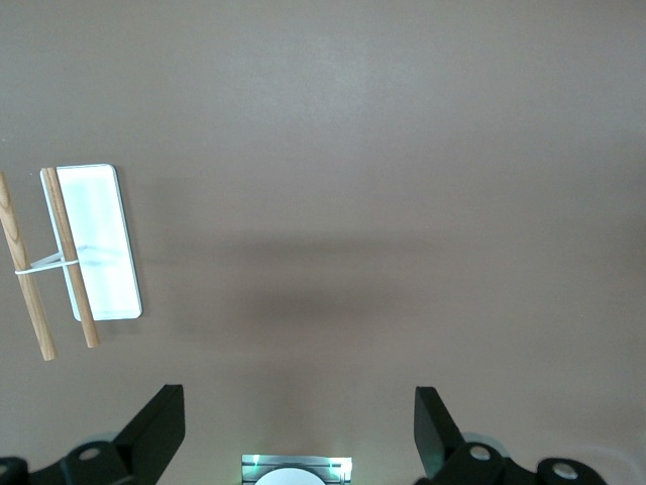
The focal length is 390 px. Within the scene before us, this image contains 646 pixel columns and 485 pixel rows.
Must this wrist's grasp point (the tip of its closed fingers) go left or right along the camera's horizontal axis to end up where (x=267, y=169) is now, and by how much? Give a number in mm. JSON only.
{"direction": "left", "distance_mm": 74}

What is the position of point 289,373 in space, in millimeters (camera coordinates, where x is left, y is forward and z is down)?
(61, 649, 210)

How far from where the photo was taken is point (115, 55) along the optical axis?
0.527 meters

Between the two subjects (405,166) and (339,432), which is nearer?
(405,166)

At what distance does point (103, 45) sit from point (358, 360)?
0.591m

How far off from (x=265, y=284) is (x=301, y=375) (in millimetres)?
169

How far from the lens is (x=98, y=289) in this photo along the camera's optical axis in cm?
60.9

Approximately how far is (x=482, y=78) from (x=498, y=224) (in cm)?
20.9

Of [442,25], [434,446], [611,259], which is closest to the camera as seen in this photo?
[434,446]

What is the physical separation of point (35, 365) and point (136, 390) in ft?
0.556

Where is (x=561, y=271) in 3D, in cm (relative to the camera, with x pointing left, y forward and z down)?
(-36.5, 60.2, 3.8)

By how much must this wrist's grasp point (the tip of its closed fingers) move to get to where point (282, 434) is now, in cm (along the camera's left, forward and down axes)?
(6.7, 51.5, 26.6)

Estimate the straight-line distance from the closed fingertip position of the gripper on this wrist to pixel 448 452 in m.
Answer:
0.069

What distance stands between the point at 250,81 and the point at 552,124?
427 millimetres

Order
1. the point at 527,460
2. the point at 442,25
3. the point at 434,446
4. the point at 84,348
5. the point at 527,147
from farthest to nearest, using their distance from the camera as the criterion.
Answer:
1. the point at 527,460
2. the point at 84,348
3. the point at 527,147
4. the point at 442,25
5. the point at 434,446

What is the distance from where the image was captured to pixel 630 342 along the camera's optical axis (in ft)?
2.073

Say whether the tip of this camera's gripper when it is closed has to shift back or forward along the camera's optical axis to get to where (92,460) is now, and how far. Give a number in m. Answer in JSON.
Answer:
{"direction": "back", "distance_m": 0.063}

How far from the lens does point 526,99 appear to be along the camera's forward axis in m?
0.539

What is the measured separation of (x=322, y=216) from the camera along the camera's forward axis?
0.582 m

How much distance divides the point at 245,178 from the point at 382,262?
0.238 meters

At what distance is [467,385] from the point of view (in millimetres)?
654

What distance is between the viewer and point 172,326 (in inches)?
24.72

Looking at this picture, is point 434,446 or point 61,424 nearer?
point 434,446

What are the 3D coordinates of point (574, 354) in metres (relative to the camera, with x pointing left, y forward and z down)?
(-0.409, 0.638, 0.176)

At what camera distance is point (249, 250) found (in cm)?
59.5

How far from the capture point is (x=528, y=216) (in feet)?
1.906

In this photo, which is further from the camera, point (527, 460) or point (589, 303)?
point (527, 460)
